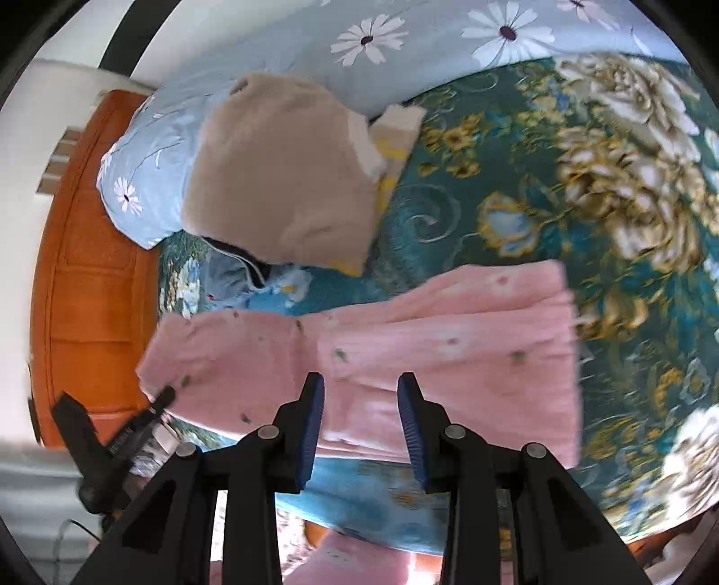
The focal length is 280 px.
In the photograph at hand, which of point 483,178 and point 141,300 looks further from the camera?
point 141,300

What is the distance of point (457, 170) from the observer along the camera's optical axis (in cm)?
32.7

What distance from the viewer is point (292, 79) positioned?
34.9 centimetres

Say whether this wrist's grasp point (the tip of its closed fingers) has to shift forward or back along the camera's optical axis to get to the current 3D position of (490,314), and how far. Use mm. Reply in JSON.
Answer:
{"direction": "forward", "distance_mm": 115}

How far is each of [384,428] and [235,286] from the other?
1.275 ft

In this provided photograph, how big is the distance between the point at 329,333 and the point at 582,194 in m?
0.371

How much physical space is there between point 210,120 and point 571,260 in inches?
22.30

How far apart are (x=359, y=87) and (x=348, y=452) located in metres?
0.586

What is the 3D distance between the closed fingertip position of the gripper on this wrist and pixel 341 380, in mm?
212

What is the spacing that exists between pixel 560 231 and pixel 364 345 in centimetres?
27.0

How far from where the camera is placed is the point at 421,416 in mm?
88

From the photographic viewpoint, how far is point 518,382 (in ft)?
0.769

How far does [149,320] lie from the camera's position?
883mm

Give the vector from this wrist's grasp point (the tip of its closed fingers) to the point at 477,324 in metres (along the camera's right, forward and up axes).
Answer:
(0.114, 0.122, 0.020)

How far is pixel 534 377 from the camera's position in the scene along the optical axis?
227 mm

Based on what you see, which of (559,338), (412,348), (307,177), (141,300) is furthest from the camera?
(141,300)

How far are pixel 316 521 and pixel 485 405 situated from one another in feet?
1.320

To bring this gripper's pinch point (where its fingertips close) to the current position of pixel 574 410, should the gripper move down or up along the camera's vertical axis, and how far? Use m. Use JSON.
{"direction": "down", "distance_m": 0.066}

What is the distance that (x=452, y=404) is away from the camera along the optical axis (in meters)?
0.259

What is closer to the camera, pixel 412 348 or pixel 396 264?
pixel 412 348

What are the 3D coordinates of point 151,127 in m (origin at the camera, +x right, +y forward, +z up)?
(-0.735, 0.620, 0.638)

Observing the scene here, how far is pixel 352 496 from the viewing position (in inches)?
14.60

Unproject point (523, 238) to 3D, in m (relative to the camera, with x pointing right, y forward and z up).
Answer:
(0.194, 0.278, 0.081)

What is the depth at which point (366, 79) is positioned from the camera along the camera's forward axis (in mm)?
373

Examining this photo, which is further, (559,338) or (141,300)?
(141,300)

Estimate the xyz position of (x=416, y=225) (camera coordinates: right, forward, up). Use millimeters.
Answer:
(78, 356, 110)

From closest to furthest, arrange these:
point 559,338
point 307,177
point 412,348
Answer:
point 559,338, point 412,348, point 307,177
